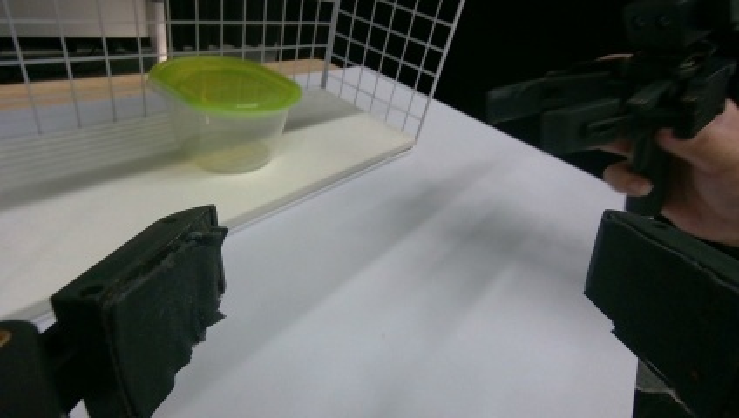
please estimate depth for the green lid
In millimetres, please. Roughly is fine. Return JSON. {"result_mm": 302}
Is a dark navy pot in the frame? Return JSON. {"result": false}
